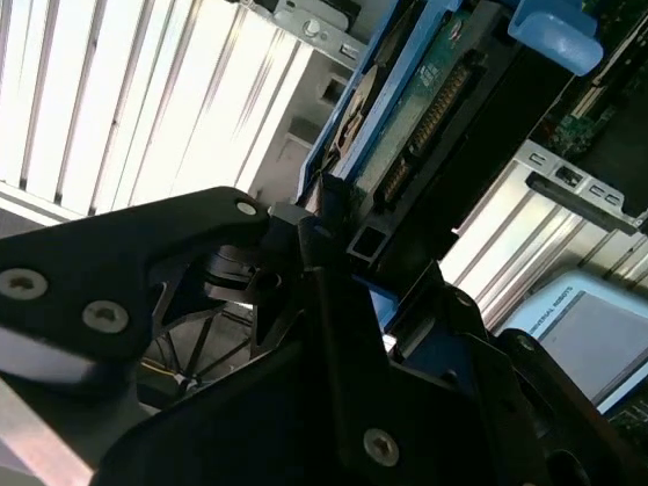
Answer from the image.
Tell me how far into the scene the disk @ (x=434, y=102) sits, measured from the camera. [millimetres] About 111 mm
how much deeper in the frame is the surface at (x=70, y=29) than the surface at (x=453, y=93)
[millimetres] About 346 mm
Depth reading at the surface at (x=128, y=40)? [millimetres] About 455 mm
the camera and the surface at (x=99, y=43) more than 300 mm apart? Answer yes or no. Yes
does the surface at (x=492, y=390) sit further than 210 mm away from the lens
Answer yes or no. No
